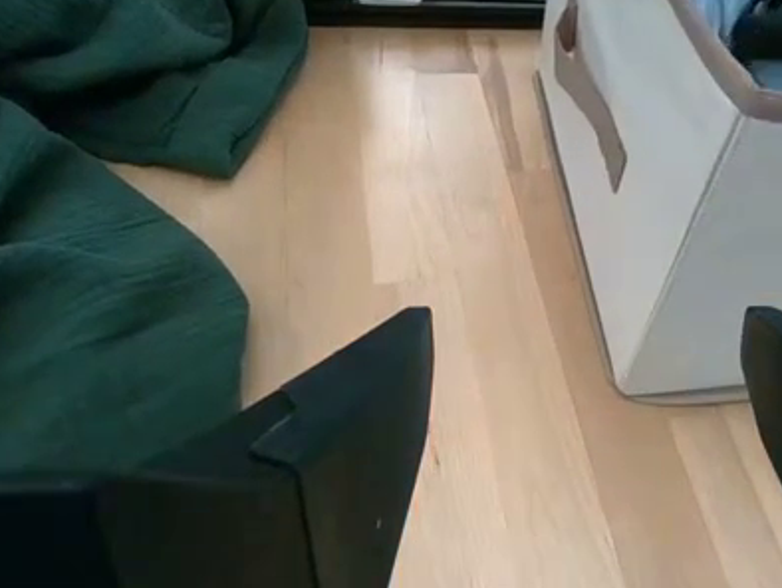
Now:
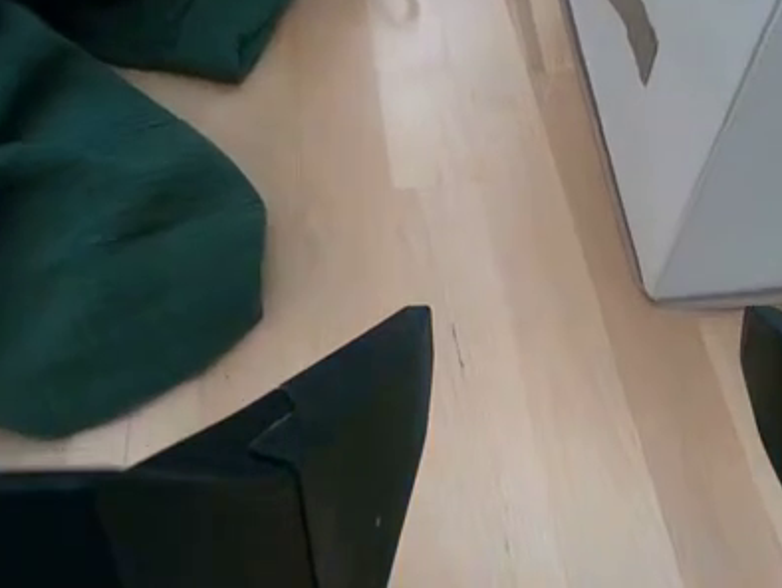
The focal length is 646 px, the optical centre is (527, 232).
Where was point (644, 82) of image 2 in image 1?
[614, 188]
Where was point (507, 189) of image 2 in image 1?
[484, 285]
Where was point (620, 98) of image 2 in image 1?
[592, 200]
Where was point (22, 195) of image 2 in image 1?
[9, 296]
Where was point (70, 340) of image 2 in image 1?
[45, 442]
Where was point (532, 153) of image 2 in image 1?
[509, 250]
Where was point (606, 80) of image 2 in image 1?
[580, 182]
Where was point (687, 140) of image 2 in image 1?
[653, 249]
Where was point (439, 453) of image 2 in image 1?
[411, 556]
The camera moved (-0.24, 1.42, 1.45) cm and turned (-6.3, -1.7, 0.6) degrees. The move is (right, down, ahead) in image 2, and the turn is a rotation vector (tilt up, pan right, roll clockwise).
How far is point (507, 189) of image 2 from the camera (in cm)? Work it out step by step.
Same point in image 1: (484, 285)
Lens distortion: small
Without the rotation = (484, 285) rotated by (6.3, 1.7, -0.6) degrees = (504, 214)
Parallax in y = 214 - 189 = 25 px
Pixels from centre = 214 - 232 = -18 px
Depth = (focal length * move down - pixels from centre * move ahead) / parallax = (646 * 1.42 - (-18) * 1.45) / 25 = (917.32 - (-26.1)) / 25 = 943.42 / 25 = 37.7 cm
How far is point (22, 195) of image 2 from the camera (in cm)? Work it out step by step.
Same point in image 1: (9, 296)
Lens distortion: small
Without the rotation = (9, 296) rotated by (6.3, 1.7, -0.6) degrees = (43, 229)
Parallax in y = 229 - 195 = 34 px
Pixels from centre = 229 - 232 = -3 px
Depth = (focal length * move down - pixels from centre * move ahead) / parallax = (646 * 1.42 - (-3) * 1.45) / 34 = (917.32 - (-4.35)) / 34 = 921.67 / 34 = 27.1 cm
